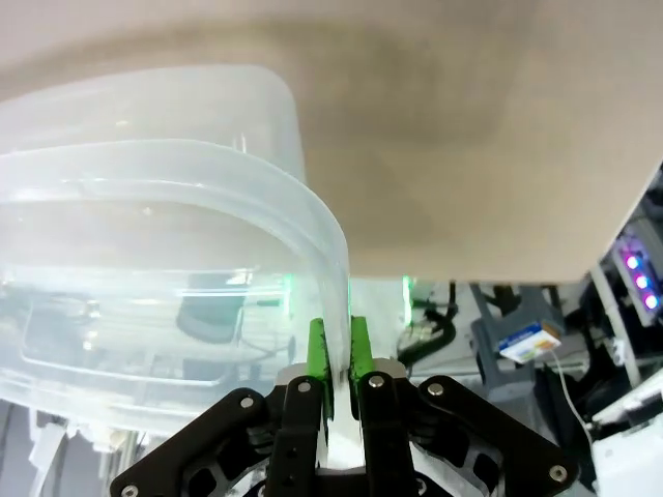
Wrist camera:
**How far back from the lens is point (614,354), in cm?**
Looks like 106.0cm.

**How far back from the lens is point (614,163), in cm?**
Looks like 19.9cm.

**How far back from the lens is point (591,20), in cm?**
Looks like 13.3cm.

**How far back from the lens is point (118,60), in cm?**
Looks like 15.9cm.

